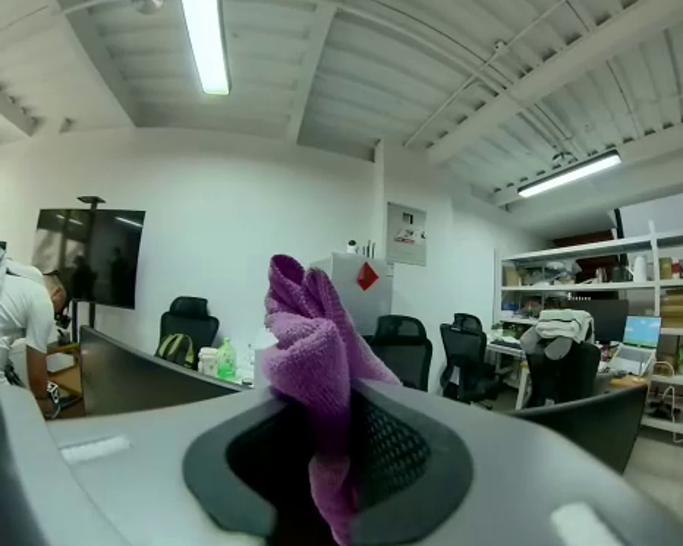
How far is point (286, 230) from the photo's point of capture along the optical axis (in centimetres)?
184.0

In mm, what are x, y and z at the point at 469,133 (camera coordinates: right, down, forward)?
(1113, -1209, 1565)

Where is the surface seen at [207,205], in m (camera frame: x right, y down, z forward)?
(-1.129, -0.569, 1.644)

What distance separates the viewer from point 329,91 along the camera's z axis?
1474 mm

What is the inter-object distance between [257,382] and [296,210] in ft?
4.876

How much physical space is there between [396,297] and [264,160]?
172.4cm

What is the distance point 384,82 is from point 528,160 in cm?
184.2

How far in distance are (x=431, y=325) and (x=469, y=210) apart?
1.581 metres

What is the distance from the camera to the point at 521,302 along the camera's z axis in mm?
2556

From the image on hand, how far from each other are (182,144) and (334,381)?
7.923ft

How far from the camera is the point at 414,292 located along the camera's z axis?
6.450 feet

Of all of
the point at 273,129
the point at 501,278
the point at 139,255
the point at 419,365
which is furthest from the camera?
the point at 501,278

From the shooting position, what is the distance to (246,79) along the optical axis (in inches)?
51.63

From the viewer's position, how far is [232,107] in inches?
62.85

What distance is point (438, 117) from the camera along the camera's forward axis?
1635 mm

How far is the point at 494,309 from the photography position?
253.2cm

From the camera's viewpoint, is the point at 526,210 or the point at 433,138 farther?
the point at 526,210

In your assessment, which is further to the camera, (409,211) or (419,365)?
(409,211)

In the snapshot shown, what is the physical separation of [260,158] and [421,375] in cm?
212.4

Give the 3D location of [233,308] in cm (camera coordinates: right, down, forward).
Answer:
(-87.5, 28.6, 167.2)

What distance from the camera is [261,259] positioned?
1.764 meters

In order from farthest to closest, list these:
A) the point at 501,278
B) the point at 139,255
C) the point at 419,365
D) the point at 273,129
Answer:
1. the point at 501,278
2. the point at 273,129
3. the point at 139,255
4. the point at 419,365

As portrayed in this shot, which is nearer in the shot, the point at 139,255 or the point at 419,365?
the point at 419,365
